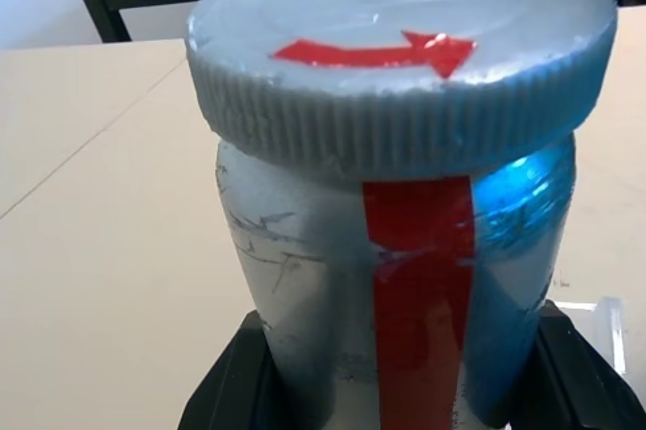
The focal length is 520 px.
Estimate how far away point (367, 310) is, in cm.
7.7
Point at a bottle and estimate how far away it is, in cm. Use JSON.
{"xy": [320, 302], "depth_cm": 7.9}
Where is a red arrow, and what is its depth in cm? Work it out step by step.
Pixel: (378, 53)
Opposite edges: (295, 42), (468, 58)
Span in pixels = √((468 − 295)² + (58 − 42)²) = 174 px
Physical span ≈ 2.1 cm
Distance = focal length × physical span ÷ span in pixels = 520 × 2.1 ÷ 174 = 6.3 cm
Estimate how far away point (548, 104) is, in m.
0.06
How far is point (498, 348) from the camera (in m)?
0.09
